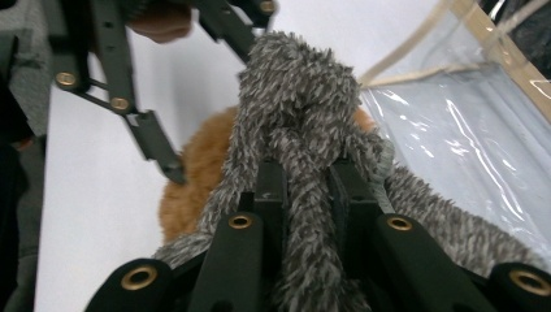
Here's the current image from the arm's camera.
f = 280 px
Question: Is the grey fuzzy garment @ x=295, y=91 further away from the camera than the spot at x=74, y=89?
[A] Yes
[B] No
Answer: [B] No

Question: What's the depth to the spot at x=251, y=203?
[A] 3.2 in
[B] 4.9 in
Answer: [A] 3.2 in

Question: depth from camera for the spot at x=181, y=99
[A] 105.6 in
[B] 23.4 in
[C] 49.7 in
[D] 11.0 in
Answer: [D] 11.0 in

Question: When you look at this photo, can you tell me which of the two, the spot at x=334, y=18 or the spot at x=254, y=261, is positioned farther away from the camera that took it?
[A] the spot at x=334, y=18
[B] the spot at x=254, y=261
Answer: [A] the spot at x=334, y=18

